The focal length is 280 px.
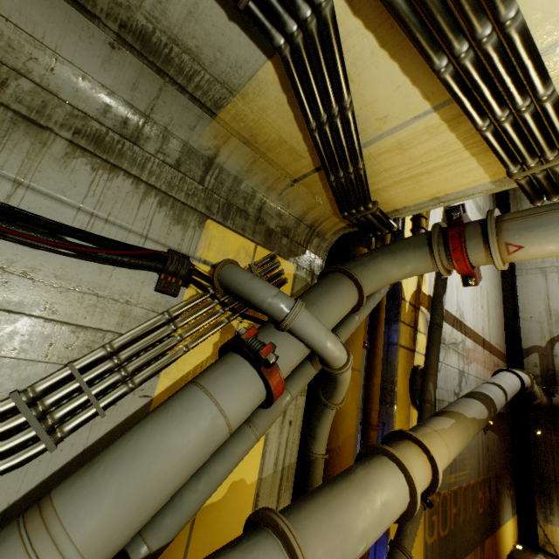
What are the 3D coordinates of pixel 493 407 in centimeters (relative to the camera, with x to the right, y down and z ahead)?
(367, 219, 478)

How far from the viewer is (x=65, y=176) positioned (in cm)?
208

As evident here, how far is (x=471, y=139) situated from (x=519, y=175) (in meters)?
0.51

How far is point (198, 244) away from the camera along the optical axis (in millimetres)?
2748

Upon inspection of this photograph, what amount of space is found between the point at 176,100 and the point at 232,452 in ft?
9.90

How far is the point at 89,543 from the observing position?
1.37m

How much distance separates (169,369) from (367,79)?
273 cm

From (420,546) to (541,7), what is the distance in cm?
724

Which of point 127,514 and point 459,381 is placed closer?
point 127,514

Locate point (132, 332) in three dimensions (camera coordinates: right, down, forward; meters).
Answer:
(-1.16, 0.42, 2.20)

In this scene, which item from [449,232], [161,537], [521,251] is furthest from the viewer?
[449,232]

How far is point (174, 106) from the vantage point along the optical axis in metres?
2.44

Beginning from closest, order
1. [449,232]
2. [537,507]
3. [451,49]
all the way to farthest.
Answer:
[451,49] → [449,232] → [537,507]

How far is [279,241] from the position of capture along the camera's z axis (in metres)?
3.49

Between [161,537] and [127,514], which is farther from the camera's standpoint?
[161,537]

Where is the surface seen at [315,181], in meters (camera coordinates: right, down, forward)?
(0.40, -1.08, 3.08)

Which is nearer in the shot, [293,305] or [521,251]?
[293,305]

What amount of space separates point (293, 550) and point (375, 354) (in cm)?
361

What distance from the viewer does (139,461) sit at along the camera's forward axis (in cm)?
160

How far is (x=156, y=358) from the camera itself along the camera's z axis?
7.60 ft

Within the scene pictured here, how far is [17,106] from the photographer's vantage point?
1939 mm

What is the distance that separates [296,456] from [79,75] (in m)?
4.20

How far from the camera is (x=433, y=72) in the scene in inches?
68.2
